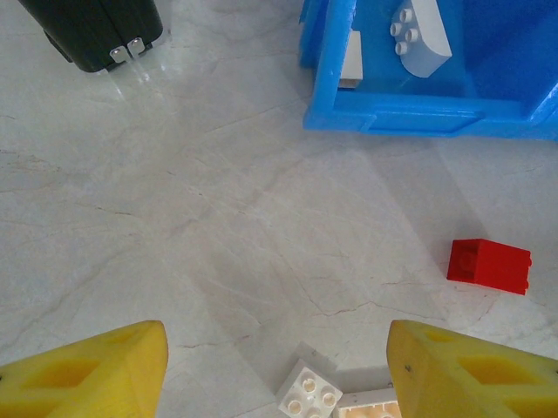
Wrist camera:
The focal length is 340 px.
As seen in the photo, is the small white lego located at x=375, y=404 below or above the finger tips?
The small white lego located at x=375, y=404 appears below the finger tips in the photo.

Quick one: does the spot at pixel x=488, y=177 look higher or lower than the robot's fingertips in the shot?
In the shot, the spot at pixel x=488, y=177 appears higher than the robot's fingertips.

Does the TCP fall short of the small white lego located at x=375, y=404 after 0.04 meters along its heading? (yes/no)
yes

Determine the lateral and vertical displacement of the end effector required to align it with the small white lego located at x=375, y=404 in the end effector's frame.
In the end effector's frame, pointing the fingers straight at the small white lego located at x=375, y=404 calls for a shift of 0.07 meters right and 0.14 meters down.

